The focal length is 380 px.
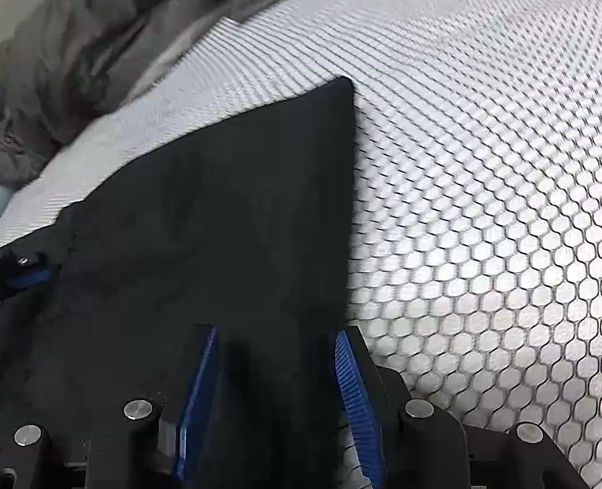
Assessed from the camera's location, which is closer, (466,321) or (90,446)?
(90,446)

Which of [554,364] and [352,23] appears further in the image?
[352,23]

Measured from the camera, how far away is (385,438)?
2.75 inches

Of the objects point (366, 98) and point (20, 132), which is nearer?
point (366, 98)

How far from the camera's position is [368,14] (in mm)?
327

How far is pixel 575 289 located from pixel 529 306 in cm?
2.1

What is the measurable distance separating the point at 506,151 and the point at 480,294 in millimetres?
78

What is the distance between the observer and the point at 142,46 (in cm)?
60.1

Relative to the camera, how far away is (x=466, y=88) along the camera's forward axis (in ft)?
0.66

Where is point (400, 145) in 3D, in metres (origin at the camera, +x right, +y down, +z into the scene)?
(0.057, -0.055, 0.203)

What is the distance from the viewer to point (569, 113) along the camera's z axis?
0.16 m

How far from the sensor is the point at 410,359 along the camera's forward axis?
0.457 ft

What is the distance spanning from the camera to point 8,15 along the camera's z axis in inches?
46.59

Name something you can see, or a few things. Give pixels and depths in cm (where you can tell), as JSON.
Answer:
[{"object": "grey-green duvet", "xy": [137, 5], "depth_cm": 57.6}, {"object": "pants", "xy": [229, 202]}]

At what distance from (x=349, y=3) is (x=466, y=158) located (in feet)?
0.97

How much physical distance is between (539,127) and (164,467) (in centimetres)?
21.0

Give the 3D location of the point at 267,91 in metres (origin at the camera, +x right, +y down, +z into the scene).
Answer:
(-0.029, -0.139, 0.323)

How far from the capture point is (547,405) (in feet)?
0.34
